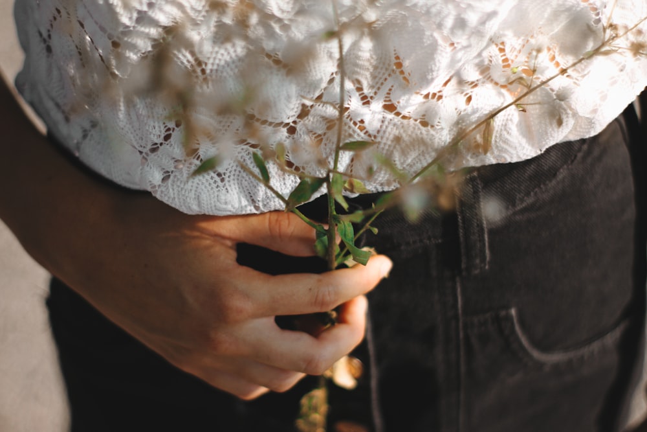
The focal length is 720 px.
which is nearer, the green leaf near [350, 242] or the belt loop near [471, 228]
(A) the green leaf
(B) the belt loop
A
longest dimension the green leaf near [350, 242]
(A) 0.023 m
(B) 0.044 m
A
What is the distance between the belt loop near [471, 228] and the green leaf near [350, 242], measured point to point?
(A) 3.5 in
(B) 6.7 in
A
